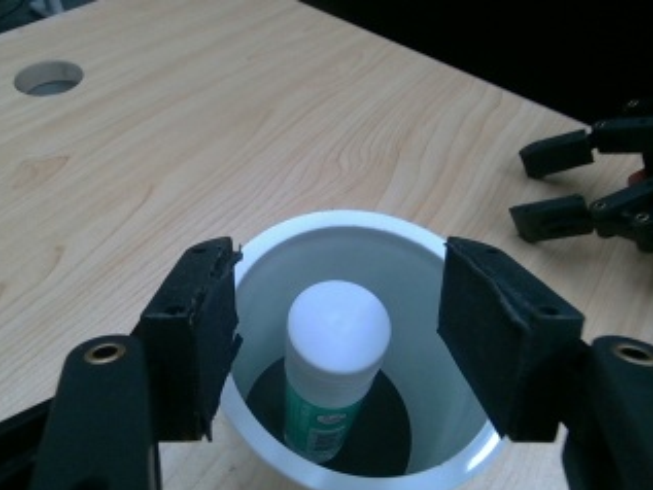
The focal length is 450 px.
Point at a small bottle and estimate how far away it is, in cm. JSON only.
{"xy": [338, 338], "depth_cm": 10.7}
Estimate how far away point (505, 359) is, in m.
0.075
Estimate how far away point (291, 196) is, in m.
0.283
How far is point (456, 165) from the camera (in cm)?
31.4
